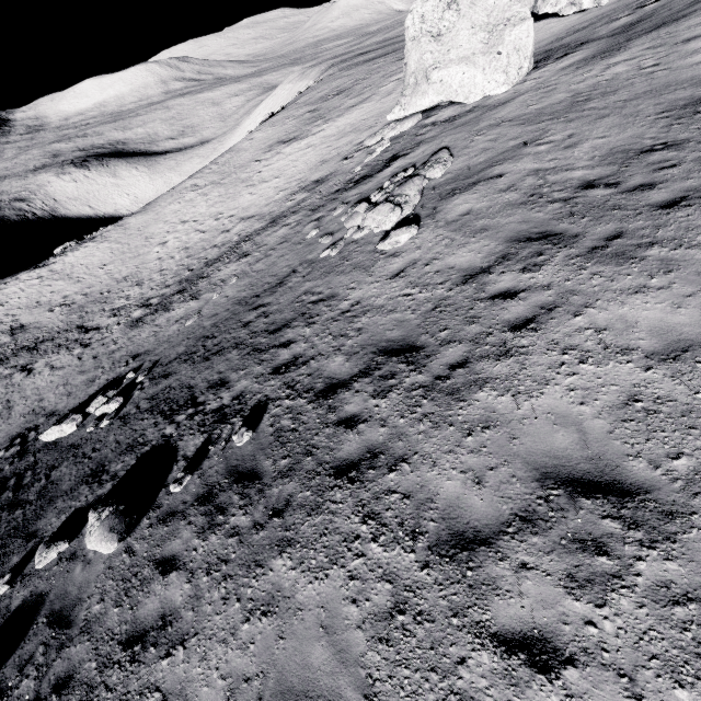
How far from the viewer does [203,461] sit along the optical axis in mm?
8156

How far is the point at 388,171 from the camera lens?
1711 centimetres

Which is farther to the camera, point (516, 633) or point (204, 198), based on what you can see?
point (204, 198)

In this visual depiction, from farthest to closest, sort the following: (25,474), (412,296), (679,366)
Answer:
(25,474) > (412,296) > (679,366)

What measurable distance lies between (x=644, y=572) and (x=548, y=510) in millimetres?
956

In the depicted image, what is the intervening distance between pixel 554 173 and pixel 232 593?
483 inches

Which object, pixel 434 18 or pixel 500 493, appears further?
pixel 434 18

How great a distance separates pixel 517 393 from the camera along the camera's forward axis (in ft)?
18.4

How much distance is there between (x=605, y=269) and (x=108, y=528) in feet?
36.7

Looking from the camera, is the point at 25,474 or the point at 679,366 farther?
the point at 25,474

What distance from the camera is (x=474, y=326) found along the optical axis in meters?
7.08

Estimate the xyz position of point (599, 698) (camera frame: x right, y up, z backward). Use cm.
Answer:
(223, -311, -313)

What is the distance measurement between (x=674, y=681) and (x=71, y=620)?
29.0 ft

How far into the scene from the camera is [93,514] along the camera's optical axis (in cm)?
809

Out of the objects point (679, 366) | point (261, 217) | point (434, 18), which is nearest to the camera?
point (679, 366)

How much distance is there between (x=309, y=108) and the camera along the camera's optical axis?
3956cm

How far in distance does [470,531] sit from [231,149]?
163 feet

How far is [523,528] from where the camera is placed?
429cm

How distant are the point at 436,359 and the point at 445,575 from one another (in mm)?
3723

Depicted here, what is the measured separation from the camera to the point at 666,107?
32.0ft

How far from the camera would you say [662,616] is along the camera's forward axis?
3.32m

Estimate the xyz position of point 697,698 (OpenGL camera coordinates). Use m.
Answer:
(2.89, -2.90, -2.92)

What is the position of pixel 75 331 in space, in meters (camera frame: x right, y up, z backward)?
(-20.82, 1.45, -26.48)
